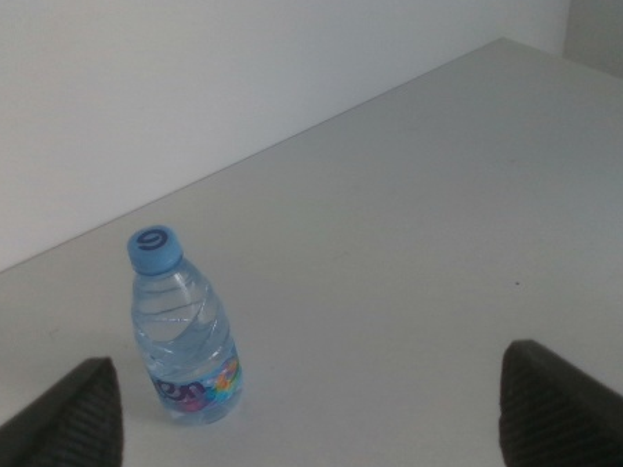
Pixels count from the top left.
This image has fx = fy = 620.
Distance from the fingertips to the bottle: 31.6 cm.
